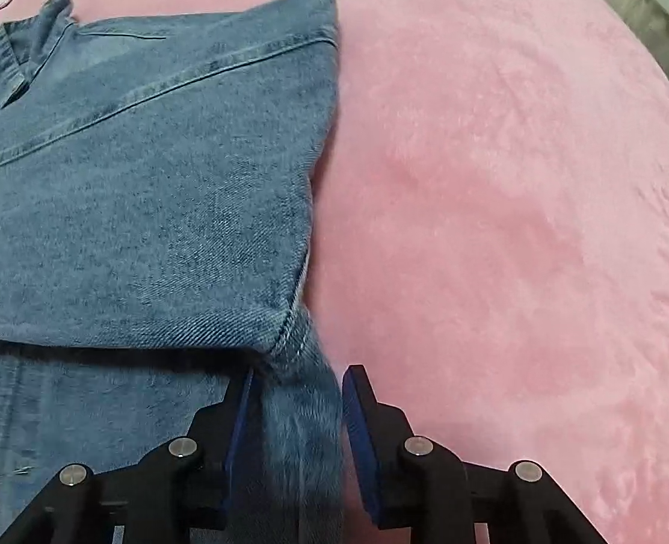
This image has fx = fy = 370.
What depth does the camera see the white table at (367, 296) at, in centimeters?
no white table visible
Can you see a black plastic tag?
nope
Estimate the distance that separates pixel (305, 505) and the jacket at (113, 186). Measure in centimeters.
~16.6 centimetres
